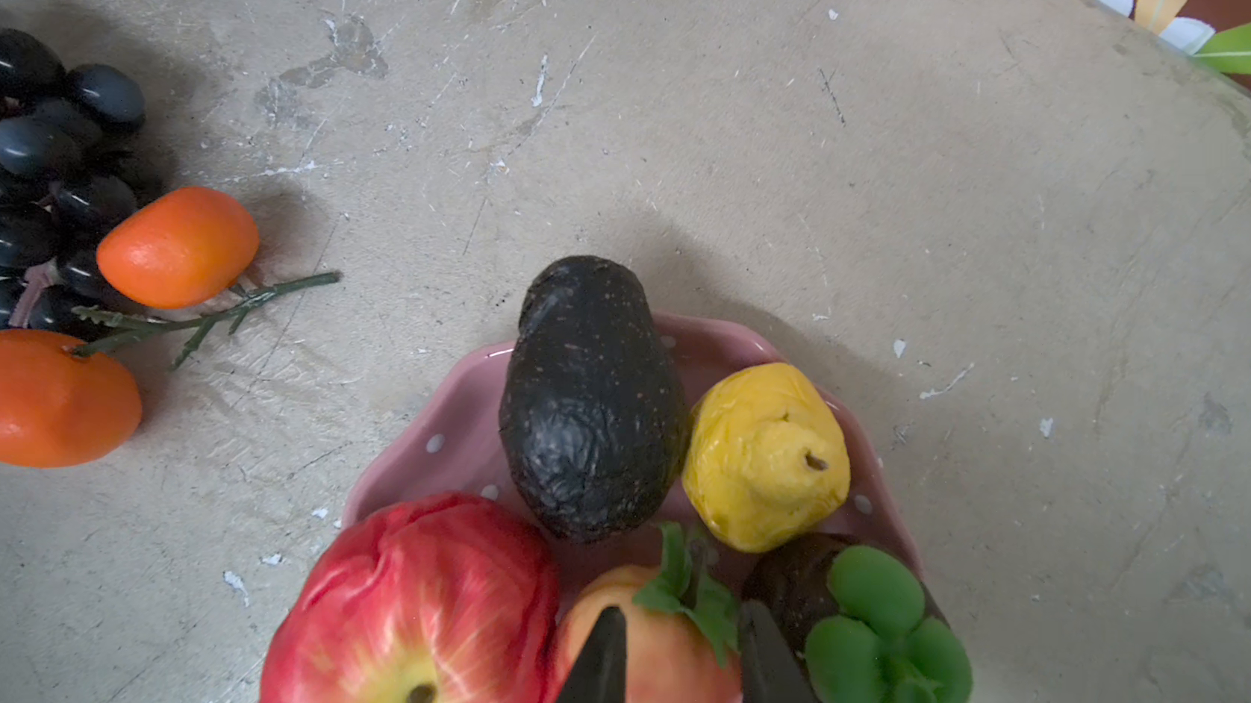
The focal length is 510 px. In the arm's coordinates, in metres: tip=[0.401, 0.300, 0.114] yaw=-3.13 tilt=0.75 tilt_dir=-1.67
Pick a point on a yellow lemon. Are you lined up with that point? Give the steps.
Yellow lemon: at (766, 459)
Spot straight below the gripper: (658, 603)
Offset right in the image ≈ 0.029 m
Offset up in the image ≈ 0.034 m
Image right, in the arm's axes = (cos(yaw), sin(yaw)) = (cos(-3.13), sin(-3.13)) = (-1.000, -0.012)
Image up, in the arm's axes = (-sin(yaw), cos(yaw)) = (0.012, -1.000)
Move = offset right × image right + offset up × image up = 0.029 × (-1.000, -0.012) + 0.034 × (0.012, -1.000) = (-0.029, -0.034) m
Target = tip + move = (0.401, 0.300) + (-0.029, -0.034) = (0.372, 0.266) m
Distance to move = √((-0.029)² + (-0.034)²) = 0.045 m
Lined up (within 0.02 m)? 0.045 ≥ 0.02, so no
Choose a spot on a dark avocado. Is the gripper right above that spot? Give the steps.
Dark avocado: at (591, 401)
Spot straight below the gripper: (658, 603)
Offset right in the image ≈ -0.018 m
Offset up in the image ≈ 0.047 m
Image right, in the arm's axes = (cos(yaw), sin(yaw)) = (cos(-3.13), sin(-3.13)) = (-1.000, -0.012)
Image up, in the arm's axes = (-sin(yaw), cos(yaw)) = (0.012, -1.000)
Move = offset right × image right + offset up × image up = -0.018 × (-1.000, -0.012) + 0.047 × (0.012, -1.000) = (0.019, -0.047) m
Target = tip + move = (0.401, 0.300) + (0.019, -0.047) = (0.420, 0.253) m
Distance to move = √(0.019² + (-0.047)²) = 0.051 m
Lined up (within 0.02 m)? 0.051 ≥ 0.02, so no
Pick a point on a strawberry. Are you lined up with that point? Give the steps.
Strawberry: at (662, 672)
Spot straight below the gripper: (658, 603)
Offset right in the image ≈ 0.000 m
Offset up in the image ≈ -0.013 m
Image right, in the arm's axes = (cos(yaw), sin(yaw)) = (cos(-3.13), sin(-3.13)) = (-1.000, -0.012)
Image up, in the arm's axes = (-sin(yaw), cos(yaw)) = (0.012, -1.000)
Move = offset right × image right + offset up × image up = 0.000 × (-1.000, -0.012) + (-0.013) × (0.012, -1.000) = (0.000, 0.013) m
Target = tip + move = (0.401, 0.300) + (0.000, 0.013) = (0.401, 0.313) m
Distance to move = √(0.000² + 0.013²) = 0.013 m
Lined up (within 0.02 m)? 0.013 < 0.02, so yes
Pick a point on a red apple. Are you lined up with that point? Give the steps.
Red apple: at (406, 649)
Spot straight below the gripper: (658, 603)
Offset right in the image ≈ -0.055 m
Offset up in the image ≈ -0.004 m
Image right, in the arm's axes = (cos(yaw), sin(yaw)) = (cos(-3.13), sin(-3.13)) = (-1.000, -0.012)
Image up, in the arm's axes = (-sin(yaw), cos(yaw)) = (0.012, -1.000)
Move = offset right × image right + offset up × image up = -0.055 × (-1.000, -0.012) + (-0.004) × (0.012, -1.000) = (0.055, 0.005) m
Target = tip + move = (0.401, 0.300) + (0.055, 0.005) = (0.456, 0.305) m
Distance to move = √(0.055² + 0.005²) = 0.055 m
Lined up (within 0.02 m)? 0.055 ≥ 0.02, so no
